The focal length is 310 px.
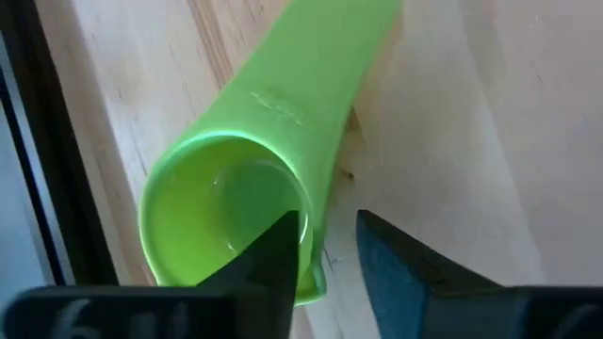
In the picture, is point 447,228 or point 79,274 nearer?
point 447,228

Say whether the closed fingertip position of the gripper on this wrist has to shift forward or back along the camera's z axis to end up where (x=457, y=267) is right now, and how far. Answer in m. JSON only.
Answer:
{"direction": "back", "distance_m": 0.044}

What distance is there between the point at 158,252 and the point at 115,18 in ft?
0.382

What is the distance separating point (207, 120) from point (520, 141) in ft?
0.343

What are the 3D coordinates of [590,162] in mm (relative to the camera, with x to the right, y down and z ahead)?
(92, -3, 97)

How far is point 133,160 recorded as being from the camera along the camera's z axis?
148 millimetres

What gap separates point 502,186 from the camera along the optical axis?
104mm

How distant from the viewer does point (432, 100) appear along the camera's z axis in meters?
0.108

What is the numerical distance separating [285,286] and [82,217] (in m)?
0.137

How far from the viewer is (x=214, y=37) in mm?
131

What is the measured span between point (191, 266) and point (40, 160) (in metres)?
0.101

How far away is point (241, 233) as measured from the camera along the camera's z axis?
0.401ft

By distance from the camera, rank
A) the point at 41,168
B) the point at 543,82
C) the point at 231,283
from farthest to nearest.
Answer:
1. the point at 41,168
2. the point at 543,82
3. the point at 231,283

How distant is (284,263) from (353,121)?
0.217 ft

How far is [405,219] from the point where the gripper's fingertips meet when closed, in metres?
0.028

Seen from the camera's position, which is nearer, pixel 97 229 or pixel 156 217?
pixel 156 217

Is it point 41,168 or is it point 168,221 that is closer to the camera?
point 168,221

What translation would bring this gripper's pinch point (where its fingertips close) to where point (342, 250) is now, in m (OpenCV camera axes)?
(0.005, 0.012, 0.012)

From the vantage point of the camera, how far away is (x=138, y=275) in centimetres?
15.2

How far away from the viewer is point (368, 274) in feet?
0.302

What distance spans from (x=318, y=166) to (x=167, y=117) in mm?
85

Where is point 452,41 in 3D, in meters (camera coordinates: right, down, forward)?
(0.052, -0.045, 0.105)

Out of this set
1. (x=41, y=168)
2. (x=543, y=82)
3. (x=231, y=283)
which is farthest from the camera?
(x=41, y=168)

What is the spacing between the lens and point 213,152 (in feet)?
0.364

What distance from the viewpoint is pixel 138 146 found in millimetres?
147

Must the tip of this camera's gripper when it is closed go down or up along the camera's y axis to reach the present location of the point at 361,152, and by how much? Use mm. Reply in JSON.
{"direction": "up", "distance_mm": 27}

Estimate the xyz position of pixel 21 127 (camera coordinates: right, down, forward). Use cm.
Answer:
(-13.7, -2.2, 14.6)
